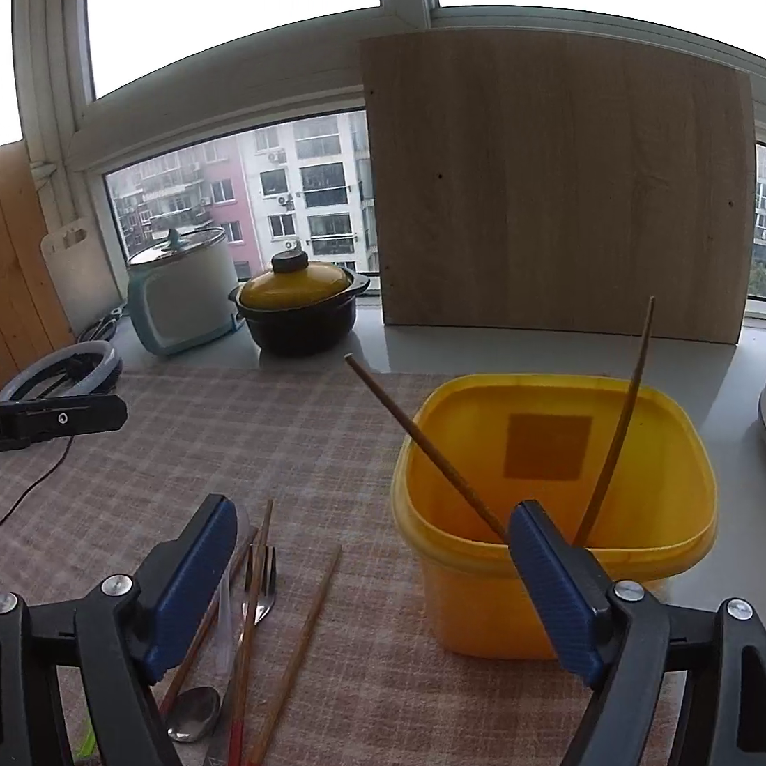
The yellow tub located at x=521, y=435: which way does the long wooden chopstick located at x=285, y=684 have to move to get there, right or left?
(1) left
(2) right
(2) right
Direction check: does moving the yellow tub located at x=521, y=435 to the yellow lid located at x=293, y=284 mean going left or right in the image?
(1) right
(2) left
(2) left
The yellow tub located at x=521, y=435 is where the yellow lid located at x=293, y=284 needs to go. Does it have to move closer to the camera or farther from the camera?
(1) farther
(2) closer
(2) closer
